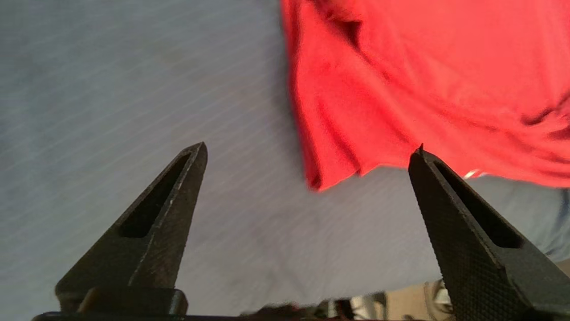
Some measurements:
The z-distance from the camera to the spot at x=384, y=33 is twenty-two centimetres.
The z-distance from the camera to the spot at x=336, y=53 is twenty-one centimetres.
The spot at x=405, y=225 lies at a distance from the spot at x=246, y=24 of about twenty-three centimetres.
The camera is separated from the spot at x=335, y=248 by twenty-five centimetres.
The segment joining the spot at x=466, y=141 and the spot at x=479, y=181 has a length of seven centimetres.
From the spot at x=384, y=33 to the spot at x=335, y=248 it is eighteen centimetres.
